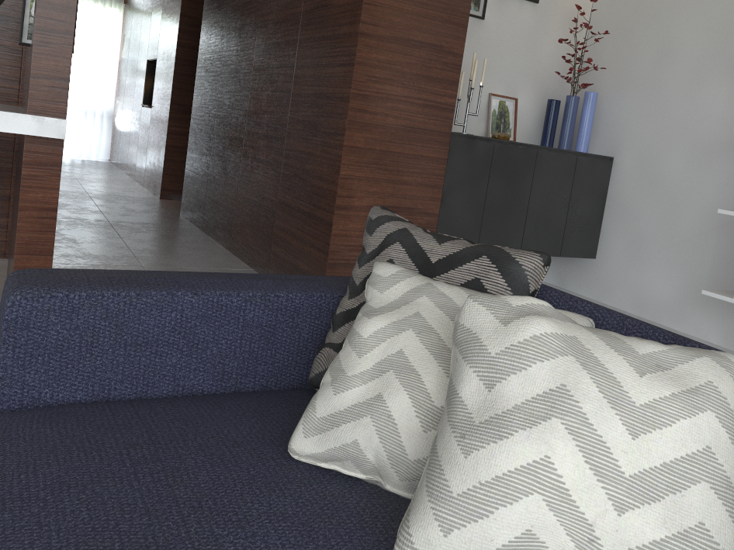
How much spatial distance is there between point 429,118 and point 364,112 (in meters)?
0.34

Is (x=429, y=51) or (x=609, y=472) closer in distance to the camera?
(x=609, y=472)

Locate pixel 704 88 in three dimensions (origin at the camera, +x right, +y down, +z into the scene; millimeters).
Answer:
(1672, -922, 3306)

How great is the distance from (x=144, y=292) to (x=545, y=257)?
0.75m

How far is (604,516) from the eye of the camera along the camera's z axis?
806 mm

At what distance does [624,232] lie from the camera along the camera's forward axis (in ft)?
12.3

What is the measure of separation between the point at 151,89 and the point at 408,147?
503 cm

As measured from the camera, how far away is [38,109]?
6.68 ft

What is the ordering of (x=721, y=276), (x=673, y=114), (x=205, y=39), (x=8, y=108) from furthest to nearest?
(x=205, y=39) > (x=673, y=114) > (x=721, y=276) > (x=8, y=108)

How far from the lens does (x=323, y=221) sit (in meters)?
3.11

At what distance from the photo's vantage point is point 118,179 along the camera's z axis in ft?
23.8

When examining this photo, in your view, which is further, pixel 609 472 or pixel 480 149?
pixel 480 149

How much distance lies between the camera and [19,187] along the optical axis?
2.19 m

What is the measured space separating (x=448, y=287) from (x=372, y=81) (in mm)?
1943

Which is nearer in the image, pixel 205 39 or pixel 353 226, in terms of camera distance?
pixel 353 226

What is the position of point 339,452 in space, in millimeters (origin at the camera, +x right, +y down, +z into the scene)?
(-41, 262, 1046)

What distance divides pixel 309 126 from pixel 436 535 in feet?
8.76

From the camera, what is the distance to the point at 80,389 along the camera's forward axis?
4.16 feet

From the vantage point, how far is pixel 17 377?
121cm

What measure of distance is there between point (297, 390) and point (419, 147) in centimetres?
191

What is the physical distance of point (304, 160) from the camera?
332 centimetres

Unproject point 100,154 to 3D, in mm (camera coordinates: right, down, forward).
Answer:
(-3557, -1603, 9063)

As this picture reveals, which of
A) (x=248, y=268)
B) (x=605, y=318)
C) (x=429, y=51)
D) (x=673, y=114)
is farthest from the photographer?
(x=248, y=268)
